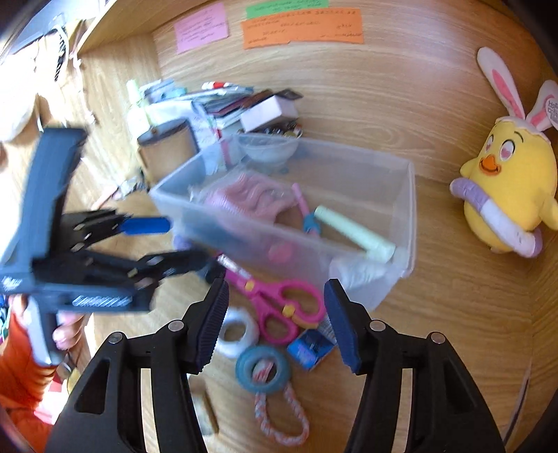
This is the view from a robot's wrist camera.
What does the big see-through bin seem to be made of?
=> Clear plastic
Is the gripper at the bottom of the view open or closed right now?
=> The gripper is open, with a gap between its two black fingers.
Please tell me whether the pink pen at pixel <302, 206> or the spot at pixel <309, 348> is farther from the camera.
=> Of the pair the pink pen at pixel <302, 206> and the spot at pixel <309, 348>, the one farther out is the pink pen.
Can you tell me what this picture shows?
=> A cluttered wooden surface holds a clear plastic bin, pink-handled scissors and other small items, with a yellow chick plush on the right, a black robot arm on the left and black gripper fingers in front.
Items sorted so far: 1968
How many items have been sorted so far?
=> So far, 1968 items have been sorted.
